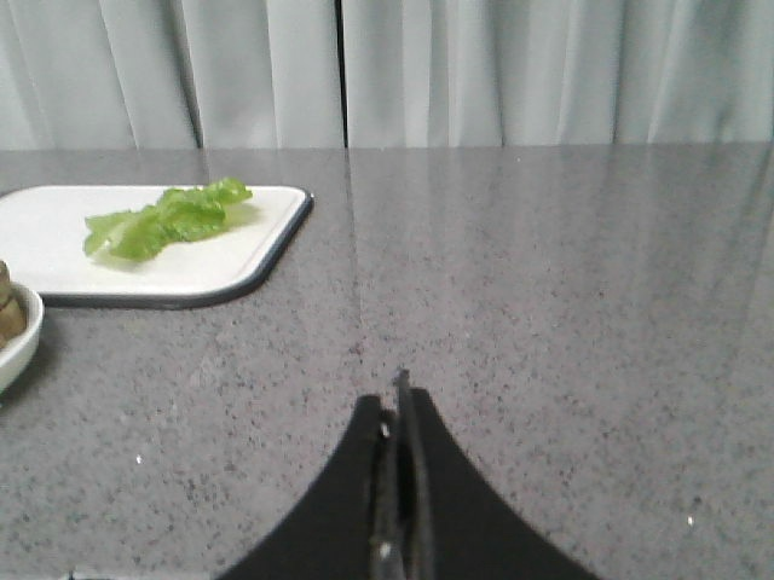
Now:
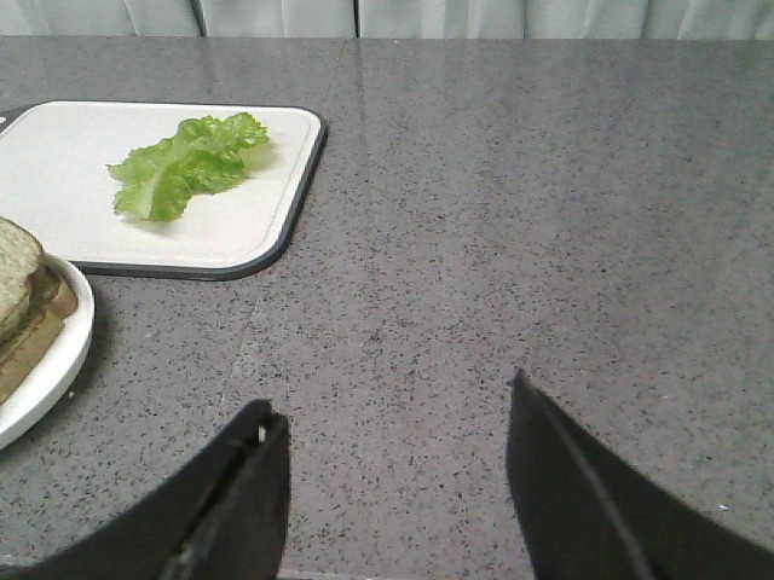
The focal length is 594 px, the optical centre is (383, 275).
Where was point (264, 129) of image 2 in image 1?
[248, 191]
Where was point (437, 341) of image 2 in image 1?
[423, 352]
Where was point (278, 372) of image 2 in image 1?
[242, 382]
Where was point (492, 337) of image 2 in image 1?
[485, 348]
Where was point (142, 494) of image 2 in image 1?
[58, 496]
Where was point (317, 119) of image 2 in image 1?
[303, 192]
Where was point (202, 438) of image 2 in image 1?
[144, 442]
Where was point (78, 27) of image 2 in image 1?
[81, 141]
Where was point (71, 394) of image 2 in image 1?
[1, 405]
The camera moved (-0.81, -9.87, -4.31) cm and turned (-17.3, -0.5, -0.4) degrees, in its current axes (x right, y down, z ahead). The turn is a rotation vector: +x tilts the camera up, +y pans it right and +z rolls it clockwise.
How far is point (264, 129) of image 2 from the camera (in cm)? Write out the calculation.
In image 1: (248, 191)
Lens distortion: small
Corrected for the turn = (248, 191) rotated by (17.3, 0.5, 0.4) degrees = (242, -7)
Parallax in y = -7 − 129 = -136 px
Pixels from centre = -7 − 275 = -282 px
Depth = (focal length × move down − pixels from centre × move ahead) / parallax = (594 × (-9.87) − (-282) × (-4.31)) / (-136) = (-5862.78 − 1215.42) / (-136) = -7078.2 / (-136) = 52.0 cm
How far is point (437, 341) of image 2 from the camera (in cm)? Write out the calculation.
In image 1: (423, 352)
Lens distortion: small
Corrected for the turn = (423, 352) rotated by (17.3, 0.5, 0.4) degrees = (429, 171)
Parallax in y = 171 − 341 = -170 px
Pixels from centre = 171 − 275 = -104 px
Depth = (focal length × move down − pixels from centre × move ahead) / parallax = (594 × (-9.87) − (-104) × (-4.31)) / (-170) = (-5862.78 − 448.24) / (-170) = -6311.02 / (-170) = 37.1 cm
